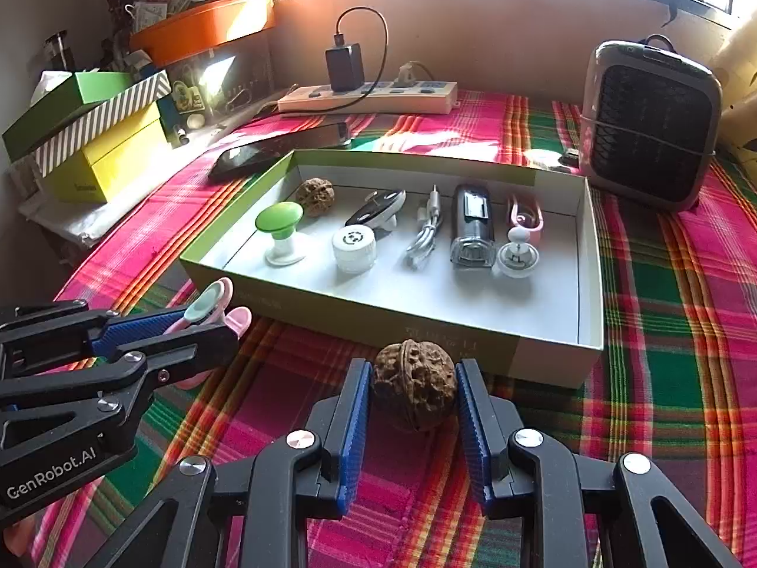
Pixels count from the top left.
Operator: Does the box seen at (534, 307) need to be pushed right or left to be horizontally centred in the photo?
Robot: left
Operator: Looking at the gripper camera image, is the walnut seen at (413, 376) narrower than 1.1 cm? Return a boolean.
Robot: false
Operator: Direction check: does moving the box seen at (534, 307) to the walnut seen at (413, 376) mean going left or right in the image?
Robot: left
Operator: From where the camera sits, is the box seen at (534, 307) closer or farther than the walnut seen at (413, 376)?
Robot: farther
